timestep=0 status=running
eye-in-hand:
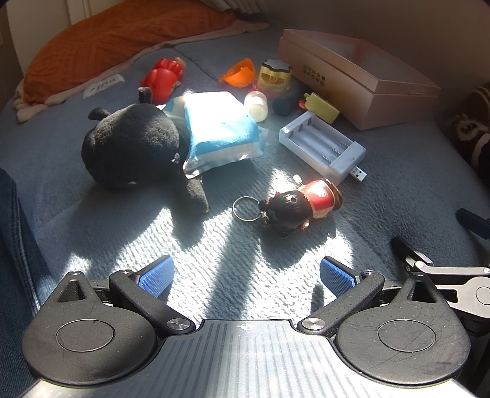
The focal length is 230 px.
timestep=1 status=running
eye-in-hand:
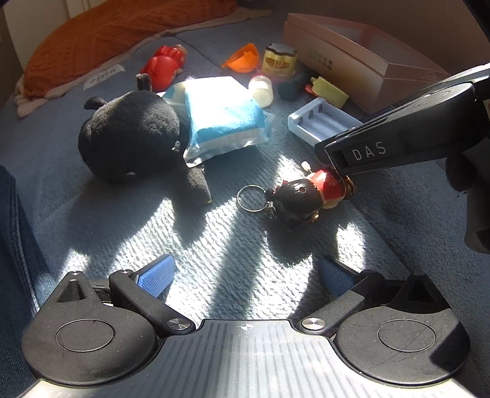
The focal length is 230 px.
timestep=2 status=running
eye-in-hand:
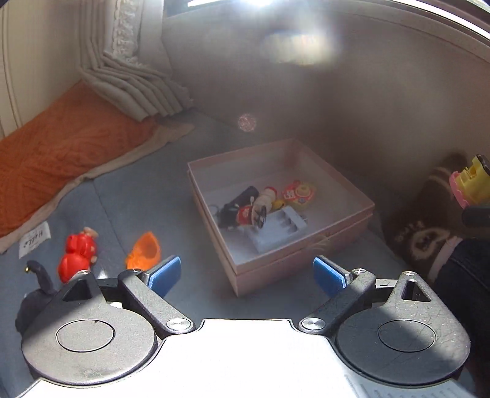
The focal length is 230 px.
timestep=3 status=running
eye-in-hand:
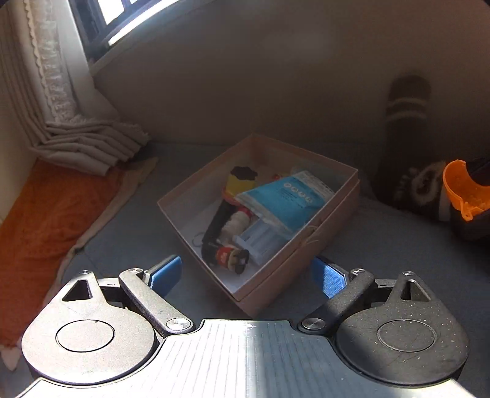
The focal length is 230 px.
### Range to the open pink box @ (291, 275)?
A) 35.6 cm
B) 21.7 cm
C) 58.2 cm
B) 21.7 cm

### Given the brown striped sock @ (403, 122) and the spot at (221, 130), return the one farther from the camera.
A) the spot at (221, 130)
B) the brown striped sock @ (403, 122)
A) the spot at (221, 130)

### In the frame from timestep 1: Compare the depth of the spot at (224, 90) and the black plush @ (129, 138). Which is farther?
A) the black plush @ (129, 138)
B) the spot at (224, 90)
B) the spot at (224, 90)

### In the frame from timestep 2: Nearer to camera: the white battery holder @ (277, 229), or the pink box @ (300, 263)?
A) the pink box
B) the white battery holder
A) the pink box

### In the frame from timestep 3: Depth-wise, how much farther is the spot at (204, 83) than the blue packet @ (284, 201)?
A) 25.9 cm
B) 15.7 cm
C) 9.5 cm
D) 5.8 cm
B) 15.7 cm

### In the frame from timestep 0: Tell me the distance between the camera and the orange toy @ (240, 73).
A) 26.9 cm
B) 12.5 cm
A) 26.9 cm

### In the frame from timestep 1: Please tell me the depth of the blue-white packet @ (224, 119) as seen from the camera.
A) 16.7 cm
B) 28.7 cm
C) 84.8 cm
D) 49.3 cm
A) 16.7 cm

